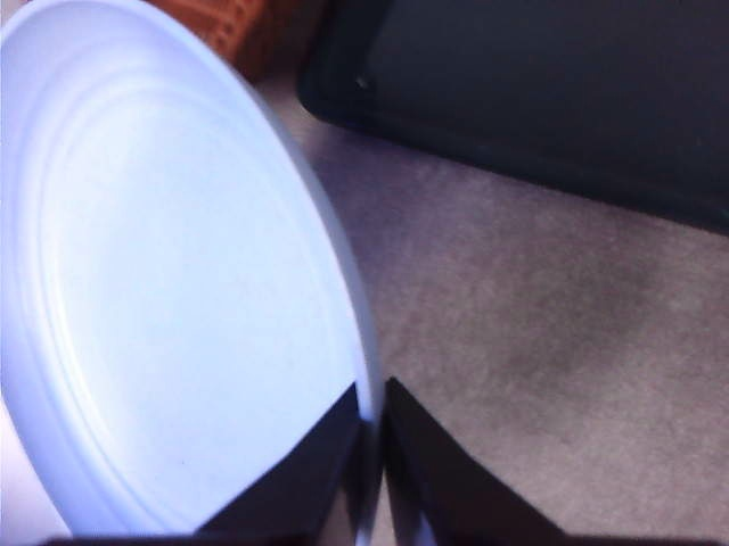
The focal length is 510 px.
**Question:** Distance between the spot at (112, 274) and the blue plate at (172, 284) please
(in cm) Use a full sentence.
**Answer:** In the real scene, the spot at (112, 274) and the blue plate at (172, 284) are separated by 3.5 centimetres, point to point.

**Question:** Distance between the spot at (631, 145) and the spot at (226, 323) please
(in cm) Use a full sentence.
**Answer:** In the real scene, the spot at (631, 145) and the spot at (226, 323) are separated by 19.5 centimetres, point to point.

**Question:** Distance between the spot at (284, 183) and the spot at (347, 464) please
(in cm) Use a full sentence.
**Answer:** In the real scene, the spot at (284, 183) and the spot at (347, 464) are separated by 6.9 centimetres, point to point.

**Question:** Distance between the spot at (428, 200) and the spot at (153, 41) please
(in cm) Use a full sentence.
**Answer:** In the real scene, the spot at (428, 200) and the spot at (153, 41) are separated by 16.6 centimetres, point to point.

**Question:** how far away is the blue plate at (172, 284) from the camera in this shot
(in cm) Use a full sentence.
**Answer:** Relative to the camera, the blue plate at (172, 284) sits at a depth of 16.1 centimetres.

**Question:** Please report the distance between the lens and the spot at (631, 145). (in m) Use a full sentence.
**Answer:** Seen from the camera, the spot at (631, 145) lies at a depth of 0.234 metres.

